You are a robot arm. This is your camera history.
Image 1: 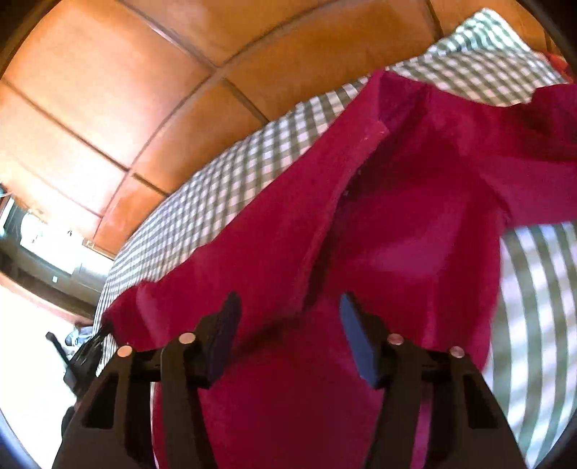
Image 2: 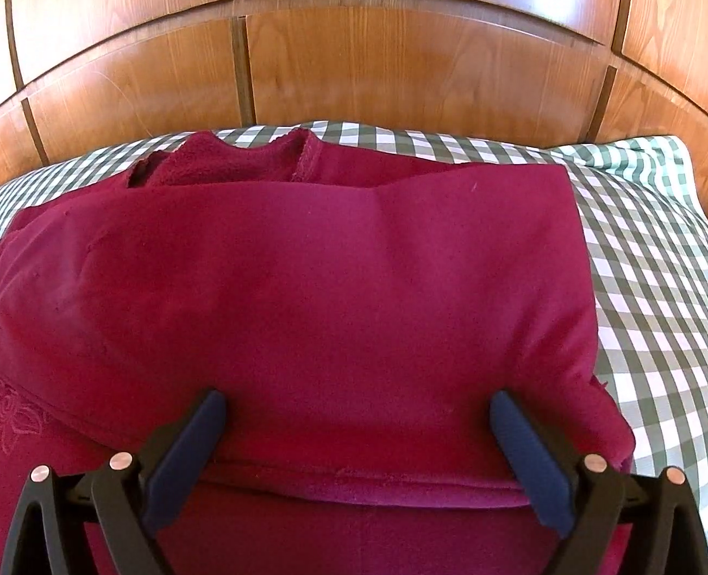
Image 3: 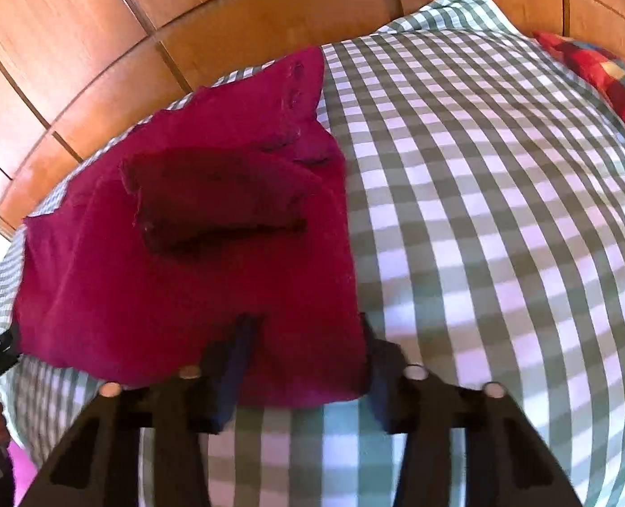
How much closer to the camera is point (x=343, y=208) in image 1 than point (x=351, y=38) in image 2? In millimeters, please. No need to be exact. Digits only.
89

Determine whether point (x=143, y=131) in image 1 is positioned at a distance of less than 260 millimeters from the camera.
No

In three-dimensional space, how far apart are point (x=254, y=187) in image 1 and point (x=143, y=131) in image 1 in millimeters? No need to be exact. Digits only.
424

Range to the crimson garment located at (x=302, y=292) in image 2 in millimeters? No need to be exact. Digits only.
115

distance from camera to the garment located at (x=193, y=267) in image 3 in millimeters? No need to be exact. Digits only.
139

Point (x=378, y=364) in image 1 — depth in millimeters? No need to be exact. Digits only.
62

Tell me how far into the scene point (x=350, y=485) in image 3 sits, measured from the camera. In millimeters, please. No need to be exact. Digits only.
78

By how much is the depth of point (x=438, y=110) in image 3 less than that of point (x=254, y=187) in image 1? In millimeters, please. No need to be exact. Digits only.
102

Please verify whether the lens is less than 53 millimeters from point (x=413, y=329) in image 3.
No

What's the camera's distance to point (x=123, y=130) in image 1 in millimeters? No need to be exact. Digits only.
409

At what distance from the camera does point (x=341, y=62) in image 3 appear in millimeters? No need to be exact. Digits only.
259

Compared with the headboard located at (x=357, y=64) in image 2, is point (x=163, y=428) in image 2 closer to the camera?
Yes

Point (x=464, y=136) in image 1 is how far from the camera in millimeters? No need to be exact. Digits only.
122

